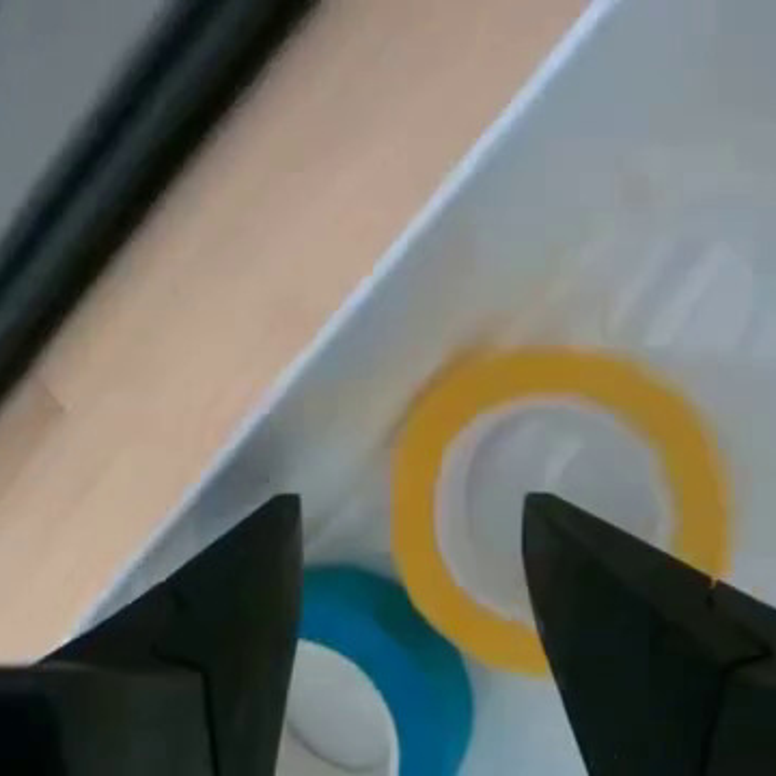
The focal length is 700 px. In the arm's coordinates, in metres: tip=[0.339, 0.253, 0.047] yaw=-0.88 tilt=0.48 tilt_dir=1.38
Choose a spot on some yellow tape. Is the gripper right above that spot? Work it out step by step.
Yellow tape: pixel (693, 464)
Spot straight below the gripper: (455, 487)
Offset right in the image ≈ 0.046 m
Offset up in the image ≈ 0.006 m
Image right, in the arm's axes = (cos(yaw), sin(yaw)) = (cos(-0.88), sin(-0.88)) = (0.637, -0.771)
Image up, in the arm's axes = (-sin(yaw), cos(yaw)) = (0.771, 0.637)
Move = offset right · image right + offset up · image up = 0.046 · (0.637, -0.771) + 0.006 · (0.771, 0.637) = (0.034, -0.032) m
Target = tip + move = (0.339, 0.253) + (0.034, -0.032) = (0.373, 0.221) m
Length of the move = √(0.034² + (-0.032)²) = 0.047 m
Lined up (within 0.02 m)? 0.047 ≥ 0.02, so no
